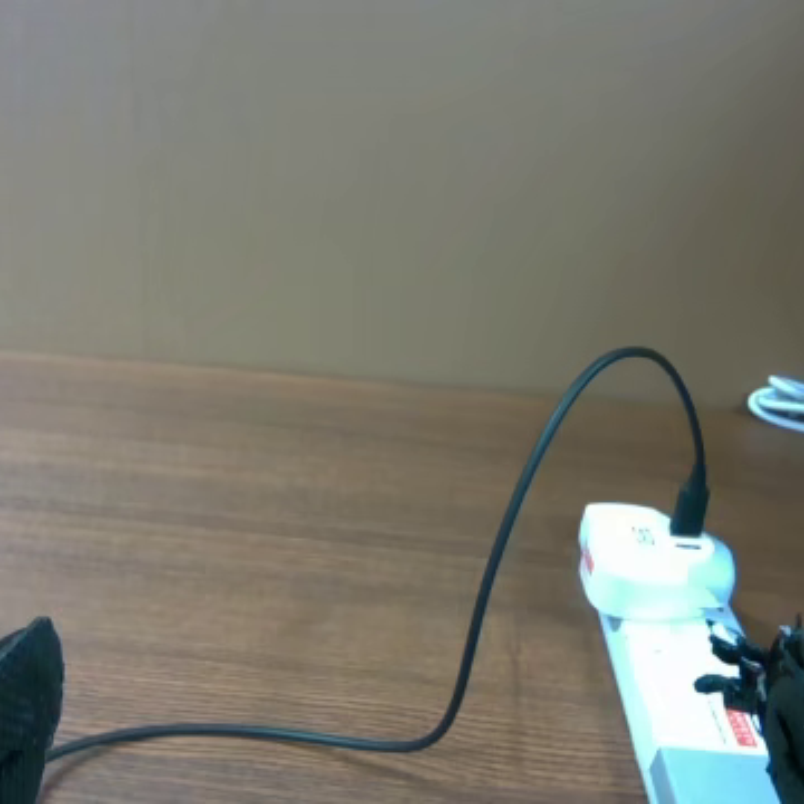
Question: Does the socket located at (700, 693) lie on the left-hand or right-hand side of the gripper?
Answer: right

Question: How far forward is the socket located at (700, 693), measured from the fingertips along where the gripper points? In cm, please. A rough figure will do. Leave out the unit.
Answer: 16

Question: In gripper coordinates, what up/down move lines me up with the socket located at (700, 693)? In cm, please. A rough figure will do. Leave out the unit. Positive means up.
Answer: -17

